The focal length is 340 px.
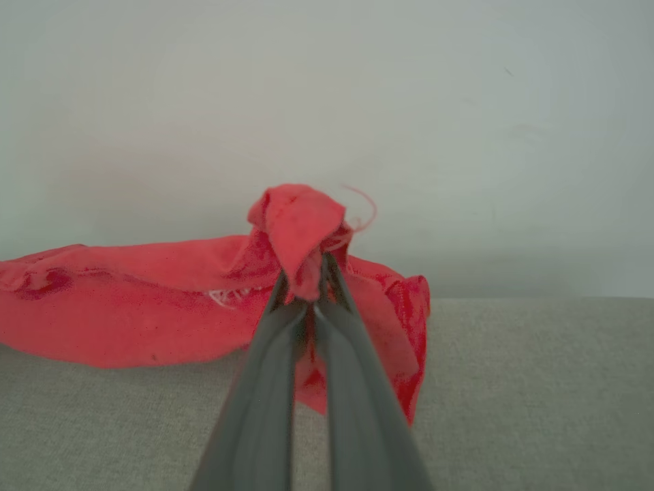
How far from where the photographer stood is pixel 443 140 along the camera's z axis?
0.324 metres

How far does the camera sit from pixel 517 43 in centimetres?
26.6

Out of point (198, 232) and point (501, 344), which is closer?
point (501, 344)

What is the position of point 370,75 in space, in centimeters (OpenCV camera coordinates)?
(3.7, -14.6, 28.5)

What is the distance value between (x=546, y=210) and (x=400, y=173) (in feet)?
0.562

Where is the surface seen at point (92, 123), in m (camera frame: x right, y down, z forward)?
(-0.235, -0.123, 0.314)

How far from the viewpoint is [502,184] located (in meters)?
0.356

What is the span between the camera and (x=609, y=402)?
0.660ft

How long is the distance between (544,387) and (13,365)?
0.376m

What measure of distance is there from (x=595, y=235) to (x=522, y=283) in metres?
0.100

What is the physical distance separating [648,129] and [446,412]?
32.5 cm

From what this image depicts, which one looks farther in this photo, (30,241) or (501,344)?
(30,241)

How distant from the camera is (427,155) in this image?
0.336 m

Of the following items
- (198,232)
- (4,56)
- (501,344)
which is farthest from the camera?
(198,232)

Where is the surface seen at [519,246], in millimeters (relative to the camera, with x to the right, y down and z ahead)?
(232, 1, 415)

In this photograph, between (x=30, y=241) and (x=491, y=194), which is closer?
(x=491, y=194)

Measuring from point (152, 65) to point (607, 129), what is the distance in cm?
41.5

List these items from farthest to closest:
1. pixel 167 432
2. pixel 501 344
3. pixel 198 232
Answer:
pixel 198 232
pixel 501 344
pixel 167 432

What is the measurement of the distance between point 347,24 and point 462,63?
10.0 centimetres

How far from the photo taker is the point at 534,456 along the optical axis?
182 mm

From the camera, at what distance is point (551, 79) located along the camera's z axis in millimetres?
284

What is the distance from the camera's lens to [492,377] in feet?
0.707

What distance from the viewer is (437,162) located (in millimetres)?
341
